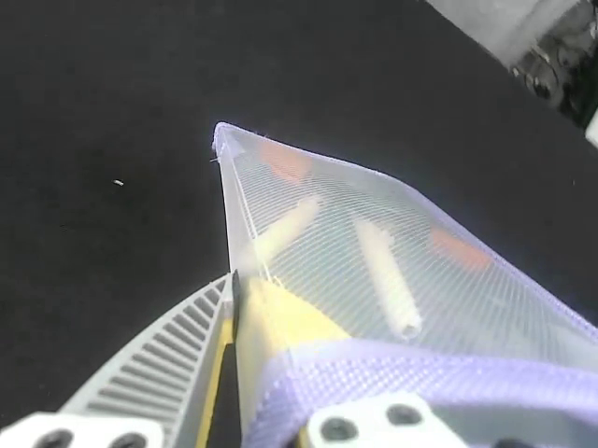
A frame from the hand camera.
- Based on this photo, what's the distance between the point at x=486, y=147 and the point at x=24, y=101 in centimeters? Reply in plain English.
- Close to 36.5 cm.
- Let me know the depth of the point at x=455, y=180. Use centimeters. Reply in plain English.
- About 34.6 cm.
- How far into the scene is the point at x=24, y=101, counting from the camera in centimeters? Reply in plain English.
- The point at x=24, y=101 sits about 31.7 cm away.
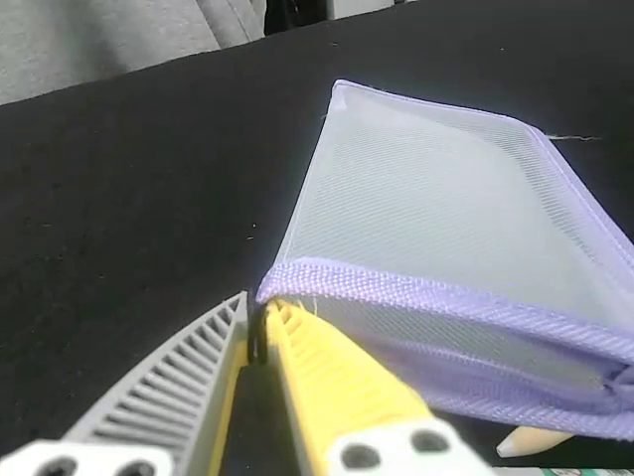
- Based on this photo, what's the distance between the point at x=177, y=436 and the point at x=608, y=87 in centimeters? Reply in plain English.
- Close to 39.3 cm.
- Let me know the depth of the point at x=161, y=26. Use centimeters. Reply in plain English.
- About 55.3 cm.
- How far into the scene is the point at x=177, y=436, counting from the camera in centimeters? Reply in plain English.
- The point at x=177, y=436 sits about 8.3 cm away.
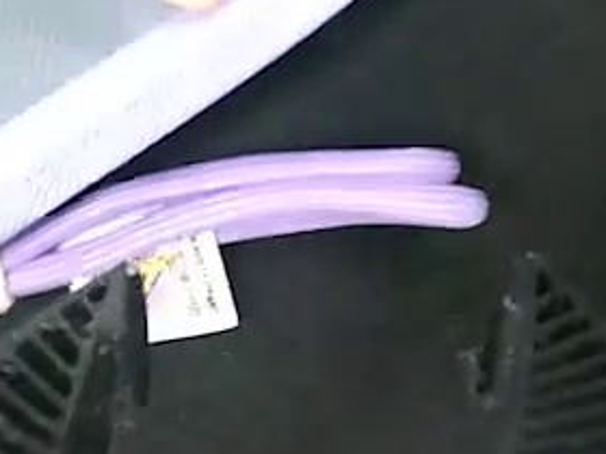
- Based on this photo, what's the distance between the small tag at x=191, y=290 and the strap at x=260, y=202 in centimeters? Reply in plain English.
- Close to 2.4 cm.
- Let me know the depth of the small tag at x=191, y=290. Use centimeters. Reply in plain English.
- About 18.6 cm.
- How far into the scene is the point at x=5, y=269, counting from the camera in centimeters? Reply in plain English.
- The point at x=5, y=269 sits about 17.6 cm away.
